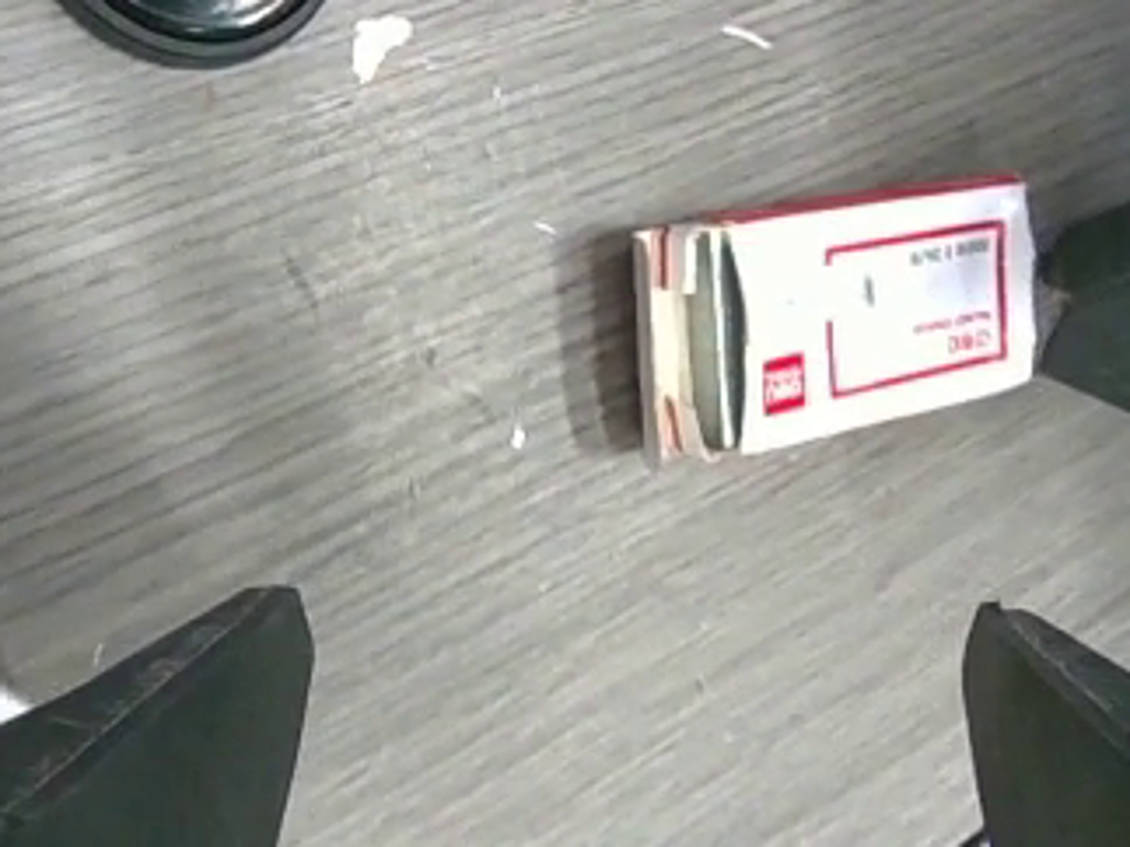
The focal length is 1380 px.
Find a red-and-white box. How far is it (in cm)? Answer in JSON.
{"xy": [816, 320], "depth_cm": 23.3}
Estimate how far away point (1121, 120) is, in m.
0.281
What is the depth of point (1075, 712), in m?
0.107
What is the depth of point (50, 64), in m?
0.172
